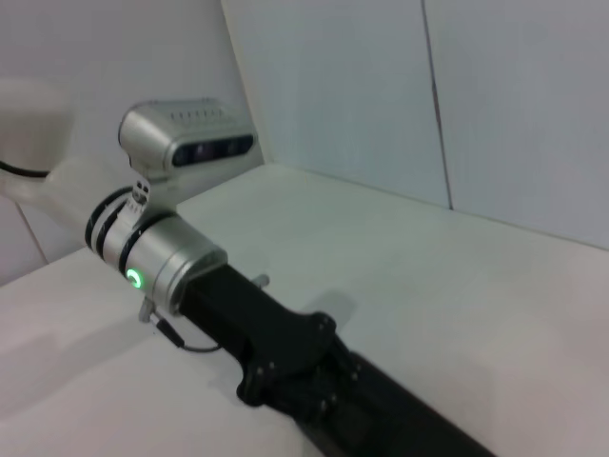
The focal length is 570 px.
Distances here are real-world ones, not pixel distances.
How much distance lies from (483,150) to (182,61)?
1.637 feet

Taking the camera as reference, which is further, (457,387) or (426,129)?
(426,129)

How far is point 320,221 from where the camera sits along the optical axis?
27.62 inches

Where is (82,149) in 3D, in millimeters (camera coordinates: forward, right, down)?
(827, -325, -115)

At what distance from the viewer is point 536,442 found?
370mm

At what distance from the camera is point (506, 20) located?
517mm

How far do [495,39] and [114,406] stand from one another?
46.4 centimetres

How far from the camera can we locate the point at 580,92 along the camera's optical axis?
1.618ft

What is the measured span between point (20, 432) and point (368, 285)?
12.83 inches

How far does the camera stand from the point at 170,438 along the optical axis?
435 mm

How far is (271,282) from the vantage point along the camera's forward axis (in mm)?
601

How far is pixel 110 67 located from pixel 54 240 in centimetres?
25.6

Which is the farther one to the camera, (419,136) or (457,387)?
(419,136)

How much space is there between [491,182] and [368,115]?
0.598ft

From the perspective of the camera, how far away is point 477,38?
0.549m

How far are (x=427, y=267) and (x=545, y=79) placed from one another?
201mm

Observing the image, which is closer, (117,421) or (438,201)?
(117,421)

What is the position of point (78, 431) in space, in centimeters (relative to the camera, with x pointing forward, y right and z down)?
(46.2, -18.4, 16.0)

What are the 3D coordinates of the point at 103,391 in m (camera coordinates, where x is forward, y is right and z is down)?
(0.499, -0.178, 0.139)

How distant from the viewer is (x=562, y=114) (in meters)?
0.514

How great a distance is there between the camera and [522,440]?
0.374 m
